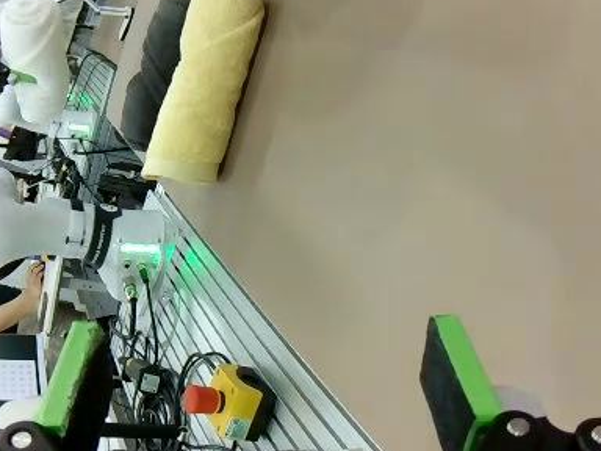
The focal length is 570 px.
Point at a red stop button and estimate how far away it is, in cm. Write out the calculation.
Location: (205, 396)
Edge pixels: (182, 399), (223, 399)
Apparent span = 223 − 182 = 41 px
True span ≈ 5.1 cm
Depth = focal length × true span ÷ apparent span = 570 × 5.1 ÷ 41 = 70.9 cm
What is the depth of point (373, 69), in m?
0.41
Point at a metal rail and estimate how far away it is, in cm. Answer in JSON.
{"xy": [229, 349], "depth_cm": 81.6}
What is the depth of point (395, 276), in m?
0.35
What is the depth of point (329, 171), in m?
0.43
